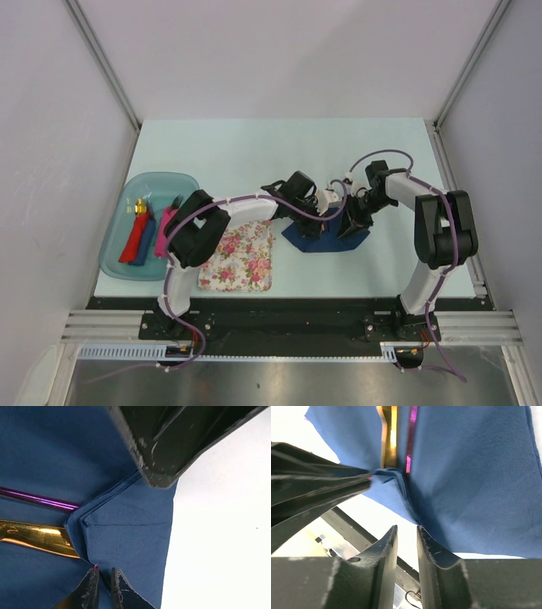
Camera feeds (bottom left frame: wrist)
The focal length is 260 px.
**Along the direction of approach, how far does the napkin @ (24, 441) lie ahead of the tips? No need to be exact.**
6 cm

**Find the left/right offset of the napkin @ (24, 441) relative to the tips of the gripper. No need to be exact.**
5 cm left

